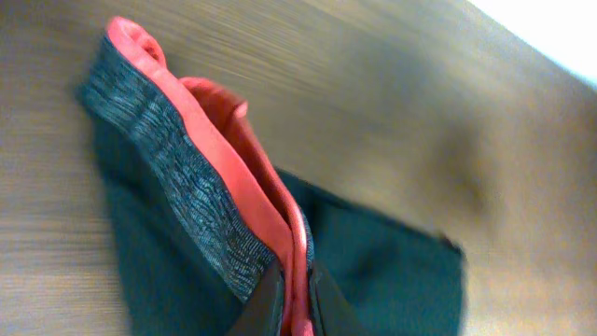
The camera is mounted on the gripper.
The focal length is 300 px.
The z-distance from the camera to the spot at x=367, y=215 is 32.5 cm.
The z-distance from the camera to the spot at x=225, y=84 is 26.8 cm.
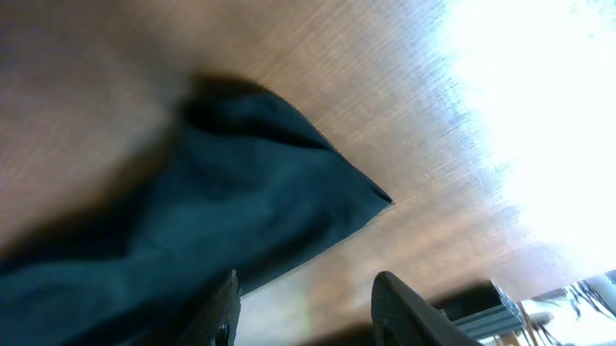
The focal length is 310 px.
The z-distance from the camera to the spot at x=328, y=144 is 15.4 cm.
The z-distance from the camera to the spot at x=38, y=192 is 16.9 cm.
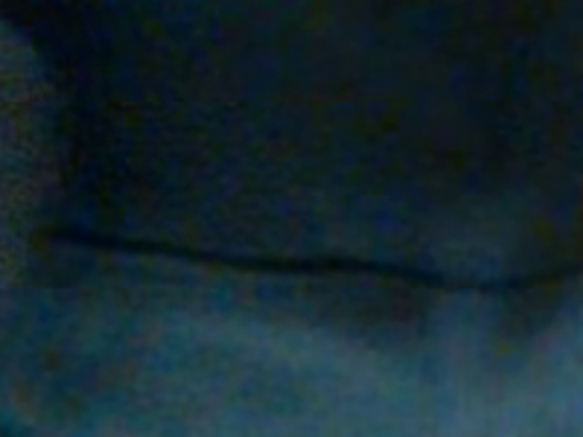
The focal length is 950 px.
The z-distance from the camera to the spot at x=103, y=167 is 15.8 cm.
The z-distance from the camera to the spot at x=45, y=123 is 15.8 cm.
